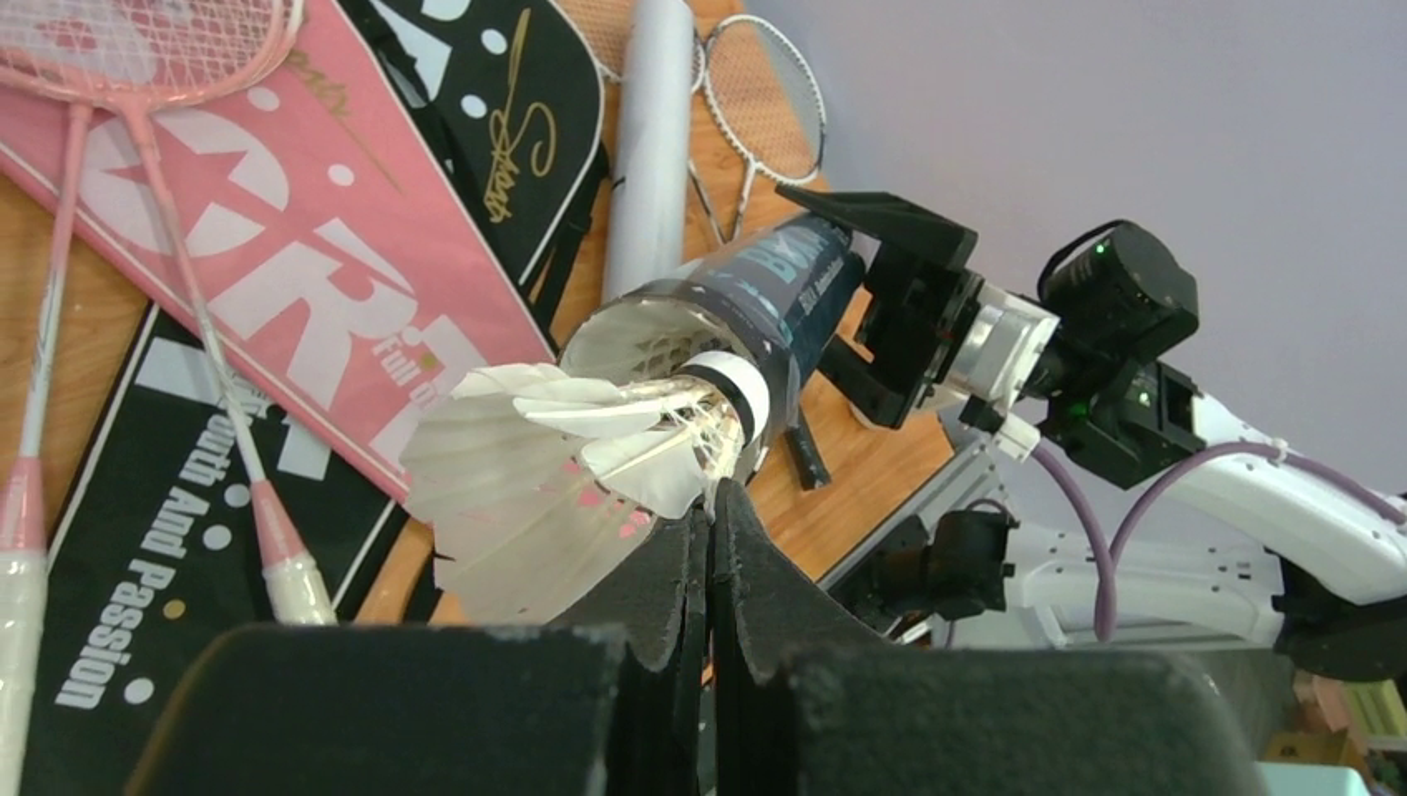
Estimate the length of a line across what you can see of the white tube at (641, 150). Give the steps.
True size ≈ 6.2 cm
Opposite edges: (616, 148), (687, 154)
Size in pixels = √((687 - 616)² + (154 - 148)²) = 71 px
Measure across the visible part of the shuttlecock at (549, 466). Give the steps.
True size ≈ 7.5 cm
Opposite edges: (439, 551), (699, 353)
Size in pixels = √((699 - 439)² + (551 - 353)²) = 327 px
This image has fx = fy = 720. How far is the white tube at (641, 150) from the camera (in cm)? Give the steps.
Depth = focal length · true size / size in pixels = 720 · 6.2 / 71 = 62.9 cm
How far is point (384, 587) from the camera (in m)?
0.43
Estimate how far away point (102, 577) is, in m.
0.34
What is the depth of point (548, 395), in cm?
14.1
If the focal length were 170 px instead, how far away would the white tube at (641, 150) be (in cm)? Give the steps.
Depth = focal length · true size / size in pixels = 170 · 6.2 / 71 = 14.8 cm
